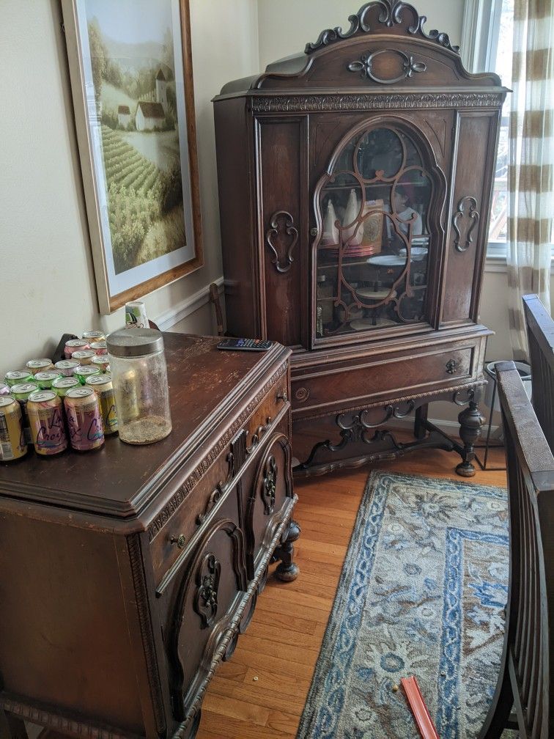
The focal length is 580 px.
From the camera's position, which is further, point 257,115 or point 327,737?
point 257,115

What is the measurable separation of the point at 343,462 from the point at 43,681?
1.57m

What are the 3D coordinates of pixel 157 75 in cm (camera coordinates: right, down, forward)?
(-35, -86, 171)

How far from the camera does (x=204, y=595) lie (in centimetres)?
116

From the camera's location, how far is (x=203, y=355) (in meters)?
1.47

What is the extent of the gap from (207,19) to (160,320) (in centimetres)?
112

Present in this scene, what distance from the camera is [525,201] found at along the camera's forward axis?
2.48m

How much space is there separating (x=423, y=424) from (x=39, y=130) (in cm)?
213

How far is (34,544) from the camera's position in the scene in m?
0.96

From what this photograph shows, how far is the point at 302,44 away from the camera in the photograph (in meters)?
2.56

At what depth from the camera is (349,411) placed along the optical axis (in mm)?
2254

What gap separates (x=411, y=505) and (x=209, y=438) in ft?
4.81

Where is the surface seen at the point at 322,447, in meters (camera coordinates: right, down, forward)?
(0.19, 0.33, 2.48)

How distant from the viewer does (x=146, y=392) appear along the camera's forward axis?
1105mm

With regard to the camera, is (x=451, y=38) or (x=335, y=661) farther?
(x=451, y=38)

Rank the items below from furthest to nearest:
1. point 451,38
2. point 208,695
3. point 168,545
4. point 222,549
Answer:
point 451,38, point 208,695, point 222,549, point 168,545

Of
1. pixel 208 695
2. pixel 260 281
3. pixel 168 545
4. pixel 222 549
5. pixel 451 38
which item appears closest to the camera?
pixel 168 545

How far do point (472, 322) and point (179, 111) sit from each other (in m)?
1.37

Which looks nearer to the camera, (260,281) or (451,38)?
(260,281)

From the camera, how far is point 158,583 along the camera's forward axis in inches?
38.4

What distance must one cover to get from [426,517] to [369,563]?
0.37m

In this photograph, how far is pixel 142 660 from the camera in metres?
0.97

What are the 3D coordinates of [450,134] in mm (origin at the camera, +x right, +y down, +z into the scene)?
(613, -830, 2061)
